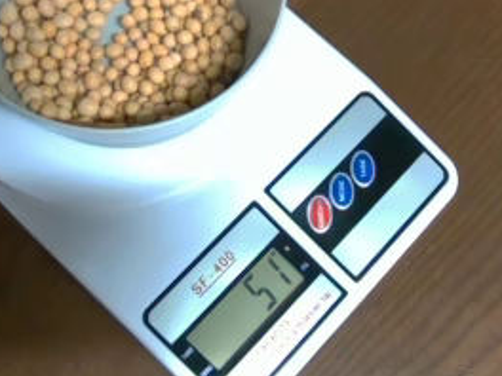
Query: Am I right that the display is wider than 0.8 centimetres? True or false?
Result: True
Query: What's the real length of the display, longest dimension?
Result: ~5.1 centimetres
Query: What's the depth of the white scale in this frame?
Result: ~25.7 centimetres
